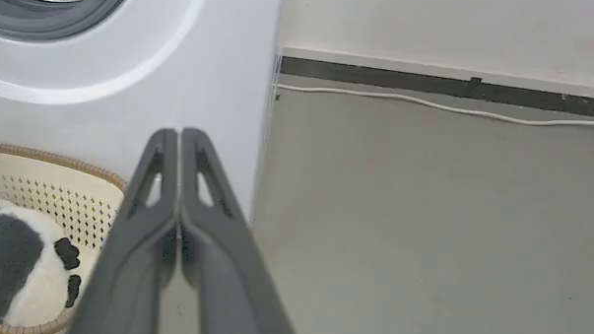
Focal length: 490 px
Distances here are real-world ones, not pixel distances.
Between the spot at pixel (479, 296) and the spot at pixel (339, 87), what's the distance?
approximately 50.6cm
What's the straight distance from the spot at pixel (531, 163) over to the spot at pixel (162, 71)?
approximately 73.4cm
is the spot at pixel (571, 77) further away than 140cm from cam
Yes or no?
no
